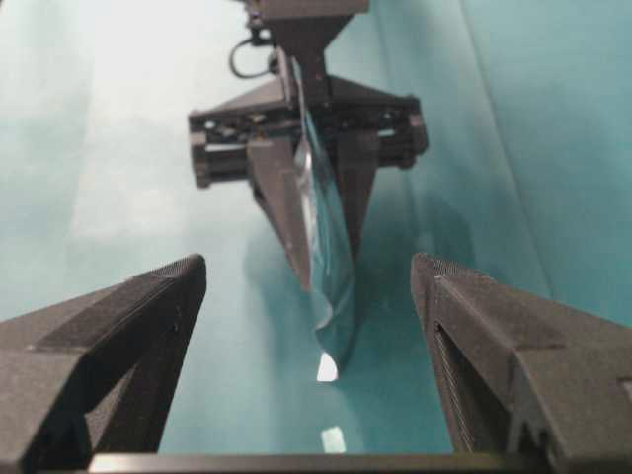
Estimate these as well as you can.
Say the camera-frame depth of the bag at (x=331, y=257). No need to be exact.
27 centimetres
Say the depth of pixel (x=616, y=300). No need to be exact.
41 centimetres
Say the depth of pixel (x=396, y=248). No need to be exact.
45 centimetres
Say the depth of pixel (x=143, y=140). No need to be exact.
53 centimetres
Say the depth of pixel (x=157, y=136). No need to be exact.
53 centimetres
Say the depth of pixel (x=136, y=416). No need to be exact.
12 centimetres
